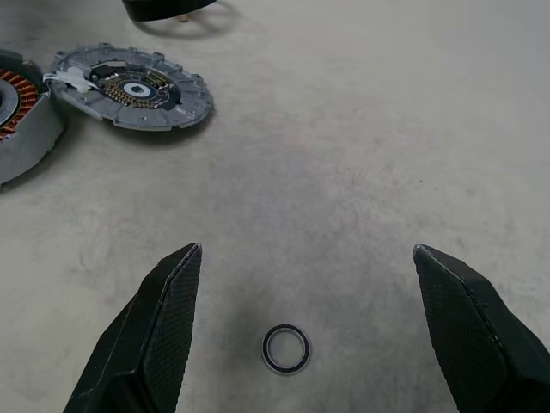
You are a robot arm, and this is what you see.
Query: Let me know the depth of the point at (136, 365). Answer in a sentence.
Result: The picture puts the point at (136, 365) at a depth of 2.4 inches.
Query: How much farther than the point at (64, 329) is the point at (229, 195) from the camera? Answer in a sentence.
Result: With the point at (64, 329) set to zero depth, the point at (229, 195) sits at 1.8 inches.
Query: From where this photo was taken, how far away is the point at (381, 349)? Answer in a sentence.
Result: In this image, the depth of the point at (381, 349) is roughly 5.1 inches.
